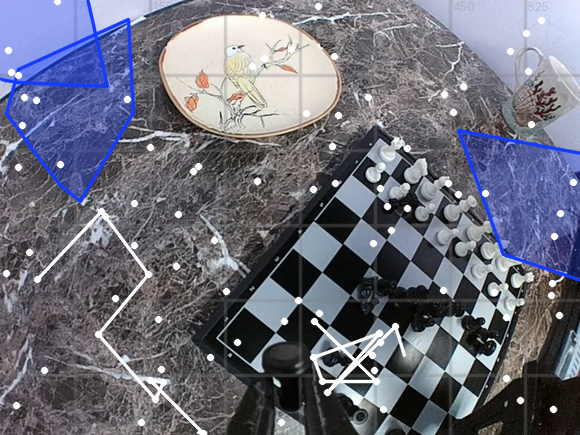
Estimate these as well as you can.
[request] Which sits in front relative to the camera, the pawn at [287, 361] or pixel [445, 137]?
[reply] the pawn at [287, 361]
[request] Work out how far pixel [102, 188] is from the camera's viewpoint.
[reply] about 25.6 centimetres
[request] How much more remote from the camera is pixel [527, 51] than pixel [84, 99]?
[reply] about 11.8 centimetres
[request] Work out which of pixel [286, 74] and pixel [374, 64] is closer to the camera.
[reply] pixel [286, 74]
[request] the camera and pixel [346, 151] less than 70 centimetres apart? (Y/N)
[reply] Y
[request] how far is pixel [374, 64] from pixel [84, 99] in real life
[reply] about 37.7 centimetres
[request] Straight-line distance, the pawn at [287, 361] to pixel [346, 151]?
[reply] about 27.3 centimetres
